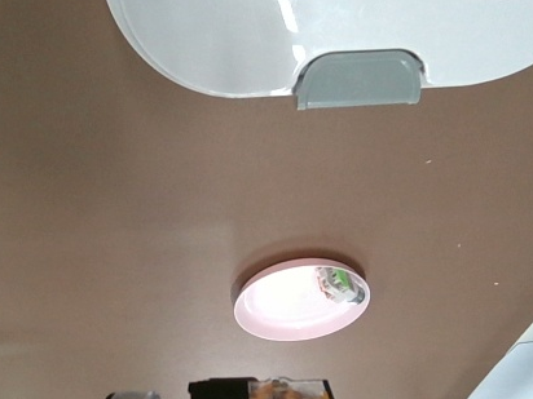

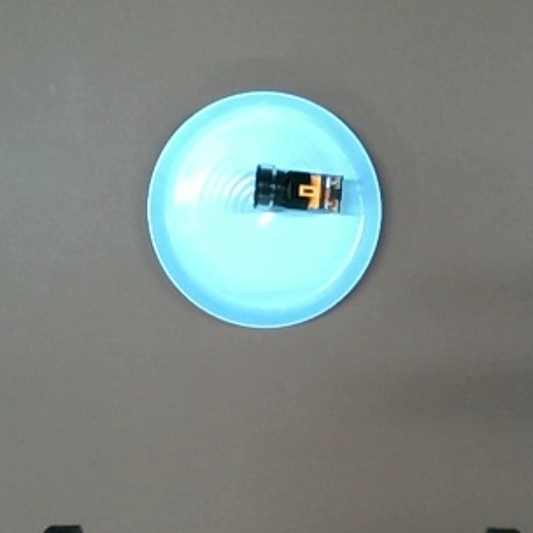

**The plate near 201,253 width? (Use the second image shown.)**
18.5 cm

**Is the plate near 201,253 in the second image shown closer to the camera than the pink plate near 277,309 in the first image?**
Yes

